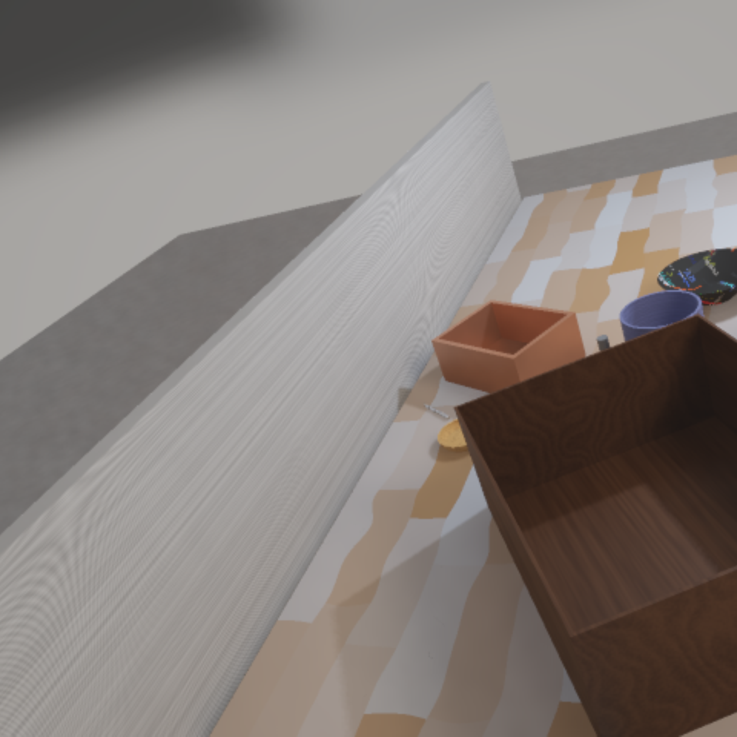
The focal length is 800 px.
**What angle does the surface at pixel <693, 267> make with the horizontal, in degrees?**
about 42 deg

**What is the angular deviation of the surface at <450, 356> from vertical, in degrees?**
about 0 deg

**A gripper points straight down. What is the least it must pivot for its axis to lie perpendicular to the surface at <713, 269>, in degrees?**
about 42 deg

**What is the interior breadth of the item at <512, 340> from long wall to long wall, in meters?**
about 0.103 m

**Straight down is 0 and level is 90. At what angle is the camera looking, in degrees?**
about 66 deg

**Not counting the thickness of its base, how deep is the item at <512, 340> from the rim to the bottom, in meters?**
about 0.056 m

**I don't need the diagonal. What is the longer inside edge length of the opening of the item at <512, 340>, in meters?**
about 0.138 m

